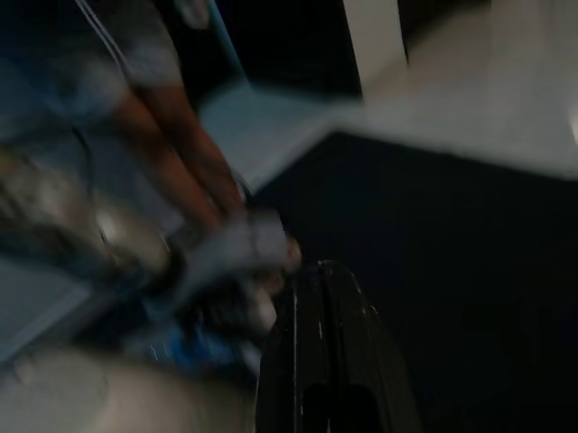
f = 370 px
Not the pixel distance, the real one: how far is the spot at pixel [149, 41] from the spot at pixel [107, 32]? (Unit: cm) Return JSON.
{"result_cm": 9.0}
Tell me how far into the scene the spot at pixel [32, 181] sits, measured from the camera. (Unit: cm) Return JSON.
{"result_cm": 25.9}
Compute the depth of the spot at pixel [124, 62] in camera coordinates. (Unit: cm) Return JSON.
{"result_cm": 86.2}
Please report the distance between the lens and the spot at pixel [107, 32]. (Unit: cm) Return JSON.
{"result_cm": 84.6}
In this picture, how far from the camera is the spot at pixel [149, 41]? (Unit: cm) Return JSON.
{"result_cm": 88.0}
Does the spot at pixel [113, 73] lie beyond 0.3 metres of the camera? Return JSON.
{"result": true}
